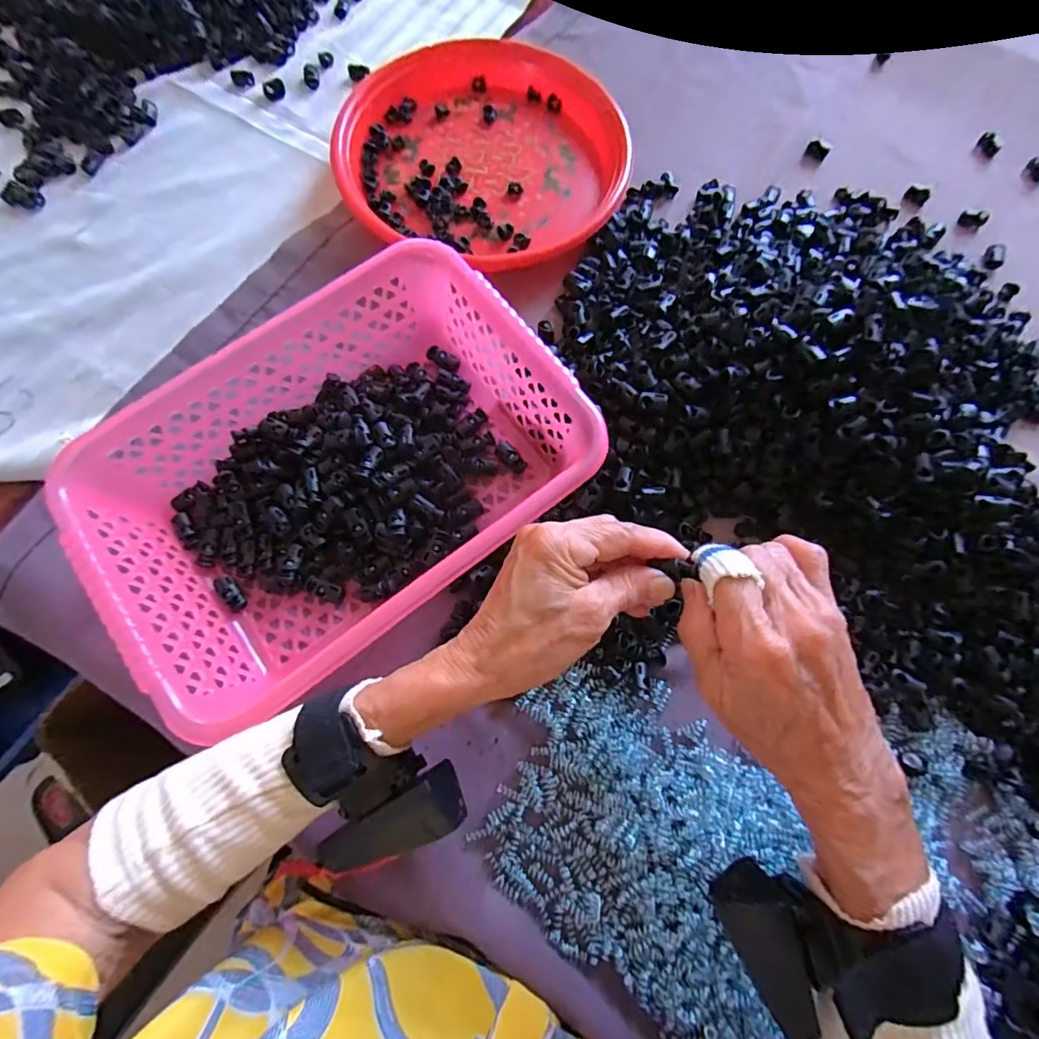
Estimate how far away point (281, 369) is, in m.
0.317
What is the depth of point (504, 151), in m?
0.447
